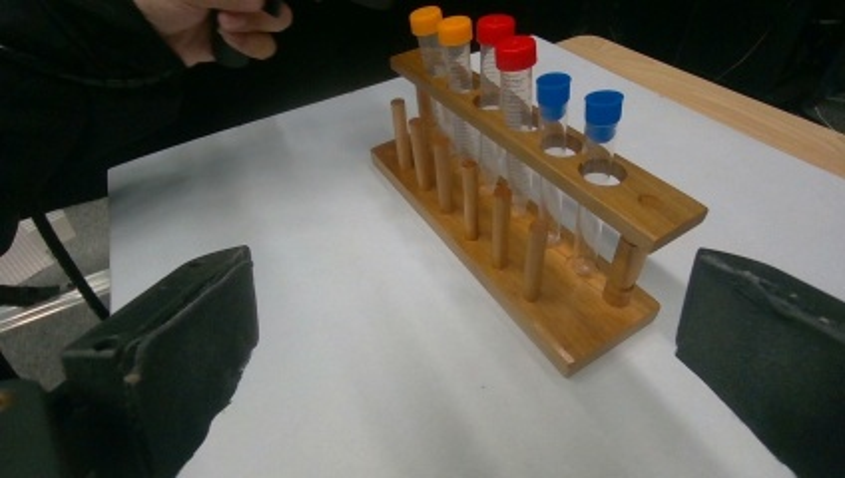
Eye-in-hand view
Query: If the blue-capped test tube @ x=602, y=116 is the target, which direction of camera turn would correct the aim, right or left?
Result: right
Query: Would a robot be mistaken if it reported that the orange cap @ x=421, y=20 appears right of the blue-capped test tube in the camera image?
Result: yes
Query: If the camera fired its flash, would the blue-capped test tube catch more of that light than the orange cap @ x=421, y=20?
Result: yes
